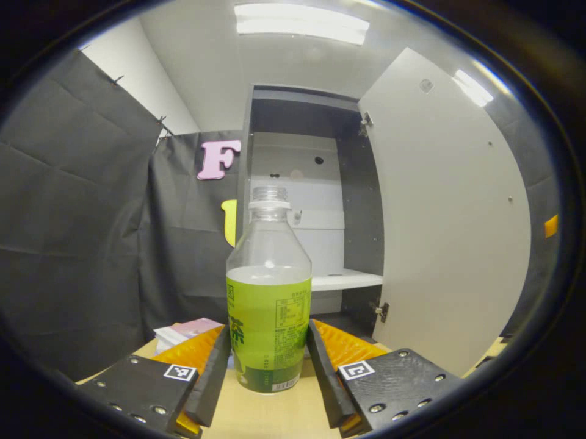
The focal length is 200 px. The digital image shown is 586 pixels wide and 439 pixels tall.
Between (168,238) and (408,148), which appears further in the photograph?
(168,238)

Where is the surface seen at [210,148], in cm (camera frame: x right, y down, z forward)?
(-57.6, -58.7, 122.2)

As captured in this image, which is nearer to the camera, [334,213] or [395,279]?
[395,279]

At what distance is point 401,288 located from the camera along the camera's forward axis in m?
0.377

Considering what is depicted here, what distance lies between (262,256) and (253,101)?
614 millimetres

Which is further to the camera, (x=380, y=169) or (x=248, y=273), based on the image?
(x=380, y=169)

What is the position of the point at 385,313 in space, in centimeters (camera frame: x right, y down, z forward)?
(24.7, 26.7, 40.4)

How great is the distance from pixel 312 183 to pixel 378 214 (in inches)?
13.41

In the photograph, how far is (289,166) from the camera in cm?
77.7

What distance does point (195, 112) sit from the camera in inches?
91.80

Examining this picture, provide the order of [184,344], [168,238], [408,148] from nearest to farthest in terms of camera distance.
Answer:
[184,344]
[408,148]
[168,238]

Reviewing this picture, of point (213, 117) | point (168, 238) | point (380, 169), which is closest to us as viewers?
point (380, 169)

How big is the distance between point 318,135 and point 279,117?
22.1 centimetres

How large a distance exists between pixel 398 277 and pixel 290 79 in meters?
2.595

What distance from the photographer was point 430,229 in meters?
0.320

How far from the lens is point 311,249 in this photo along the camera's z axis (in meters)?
0.729

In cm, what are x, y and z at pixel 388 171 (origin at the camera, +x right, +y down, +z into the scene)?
(25.9, -14.4, 46.3)

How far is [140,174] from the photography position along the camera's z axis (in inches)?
36.71

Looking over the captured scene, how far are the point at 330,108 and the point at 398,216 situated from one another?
0.460 meters

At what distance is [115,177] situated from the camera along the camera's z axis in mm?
694

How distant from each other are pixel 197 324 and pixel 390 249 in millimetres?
711

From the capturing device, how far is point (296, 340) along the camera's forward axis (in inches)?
4.51

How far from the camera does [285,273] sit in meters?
0.117
